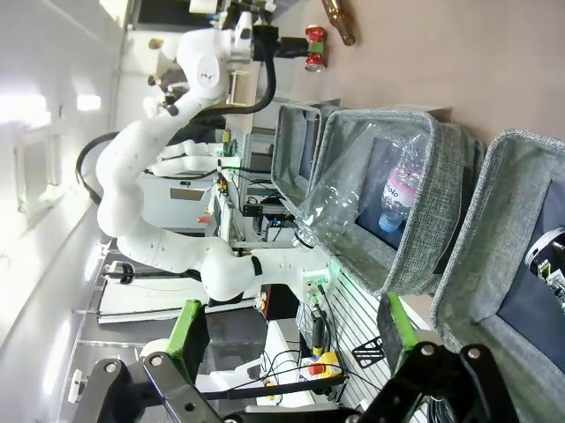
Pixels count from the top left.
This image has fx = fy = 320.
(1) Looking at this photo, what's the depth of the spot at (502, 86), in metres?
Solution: 0.291 metres
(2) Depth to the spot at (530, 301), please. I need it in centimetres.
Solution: 25.7 centimetres
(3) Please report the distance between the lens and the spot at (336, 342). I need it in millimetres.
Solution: 902 millimetres
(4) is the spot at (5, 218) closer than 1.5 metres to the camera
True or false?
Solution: false
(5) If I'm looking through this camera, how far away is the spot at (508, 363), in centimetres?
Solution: 25.9 centimetres
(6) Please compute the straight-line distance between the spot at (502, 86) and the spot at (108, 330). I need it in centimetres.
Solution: 416.3 centimetres
